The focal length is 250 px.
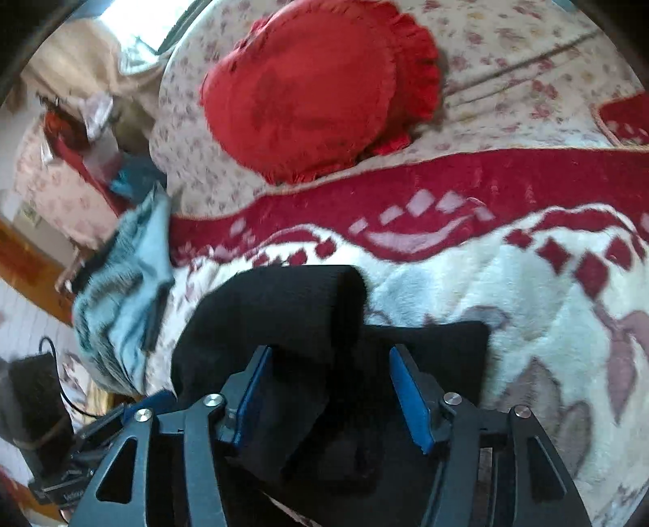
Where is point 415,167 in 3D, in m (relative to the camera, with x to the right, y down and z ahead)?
(0.091, -0.123, 0.224)

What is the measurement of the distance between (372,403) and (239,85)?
44.6cm

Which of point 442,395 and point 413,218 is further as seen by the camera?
point 413,218

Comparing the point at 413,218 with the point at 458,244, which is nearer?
the point at 458,244

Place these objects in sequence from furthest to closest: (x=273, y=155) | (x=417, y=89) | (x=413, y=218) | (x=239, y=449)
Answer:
(x=273, y=155) > (x=417, y=89) > (x=413, y=218) > (x=239, y=449)

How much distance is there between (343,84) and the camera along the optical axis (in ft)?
0.823

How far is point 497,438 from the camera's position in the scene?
57 mm

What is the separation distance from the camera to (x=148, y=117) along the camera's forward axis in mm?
775

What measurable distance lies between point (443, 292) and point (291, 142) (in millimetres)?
329

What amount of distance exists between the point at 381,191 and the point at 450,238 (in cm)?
10.0

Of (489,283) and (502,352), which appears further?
(489,283)

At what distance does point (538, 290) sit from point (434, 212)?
0.329 ft

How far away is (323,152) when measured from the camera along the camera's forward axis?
1.133ft

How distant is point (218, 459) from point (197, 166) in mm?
778

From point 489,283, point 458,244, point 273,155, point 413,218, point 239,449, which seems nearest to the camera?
point 239,449

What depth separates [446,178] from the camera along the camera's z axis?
0.187m

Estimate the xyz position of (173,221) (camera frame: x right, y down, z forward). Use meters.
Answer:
(-0.402, -0.174, 0.555)

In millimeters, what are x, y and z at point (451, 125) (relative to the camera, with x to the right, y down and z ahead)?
(196, -253, 296)

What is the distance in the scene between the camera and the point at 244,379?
9.1 centimetres

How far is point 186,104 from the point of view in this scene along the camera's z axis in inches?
19.60

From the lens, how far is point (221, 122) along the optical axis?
35.4 centimetres

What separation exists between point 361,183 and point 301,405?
229 millimetres

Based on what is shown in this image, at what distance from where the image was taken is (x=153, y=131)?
2.094ft
